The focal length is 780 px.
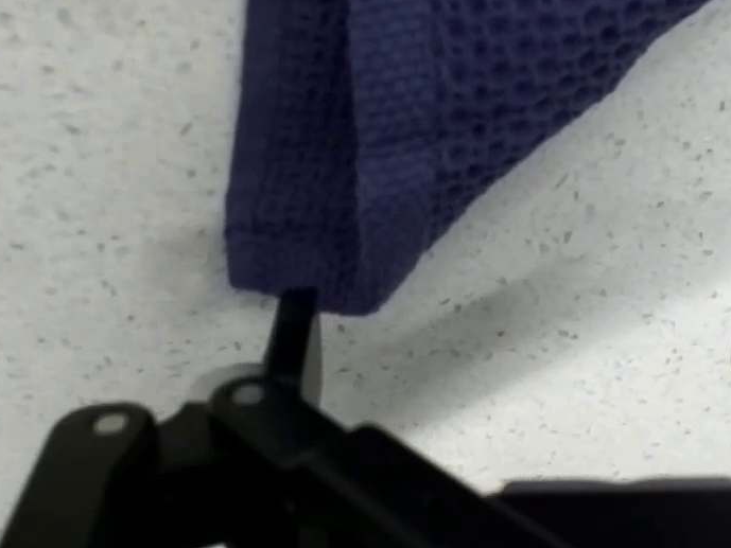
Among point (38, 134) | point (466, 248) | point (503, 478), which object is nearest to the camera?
point (38, 134)

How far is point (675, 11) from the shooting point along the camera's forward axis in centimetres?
13.8

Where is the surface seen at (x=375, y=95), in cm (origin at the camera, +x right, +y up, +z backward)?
(0.2, 3.2, -13.8)

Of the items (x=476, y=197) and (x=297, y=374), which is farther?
(x=476, y=197)

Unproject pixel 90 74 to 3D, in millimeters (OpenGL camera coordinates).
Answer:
(-48, 35, -136)

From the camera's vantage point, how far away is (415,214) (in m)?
0.15

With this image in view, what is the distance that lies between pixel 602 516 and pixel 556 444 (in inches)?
6.17

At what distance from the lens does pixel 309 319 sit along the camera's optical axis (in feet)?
0.47

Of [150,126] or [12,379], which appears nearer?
[150,126]

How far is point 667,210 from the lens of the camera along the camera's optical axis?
0.18 m

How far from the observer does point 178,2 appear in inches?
5.12

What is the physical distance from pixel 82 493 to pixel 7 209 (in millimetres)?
76

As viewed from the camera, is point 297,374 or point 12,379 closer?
point 297,374

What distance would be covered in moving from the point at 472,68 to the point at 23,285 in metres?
0.10

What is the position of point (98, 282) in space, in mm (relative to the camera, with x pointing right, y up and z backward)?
(-57, -2, -167)

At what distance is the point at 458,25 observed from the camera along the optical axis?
5.24 inches

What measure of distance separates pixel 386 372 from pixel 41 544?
0.12 metres

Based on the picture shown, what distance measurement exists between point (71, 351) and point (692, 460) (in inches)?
7.86

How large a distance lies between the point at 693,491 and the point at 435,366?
0.373 feet

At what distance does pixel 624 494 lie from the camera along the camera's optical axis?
0.315 ft

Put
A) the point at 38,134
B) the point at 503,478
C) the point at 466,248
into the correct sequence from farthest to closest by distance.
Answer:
1. the point at 503,478
2. the point at 466,248
3. the point at 38,134

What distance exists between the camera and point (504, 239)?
0.18m

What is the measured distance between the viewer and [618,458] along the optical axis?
255mm
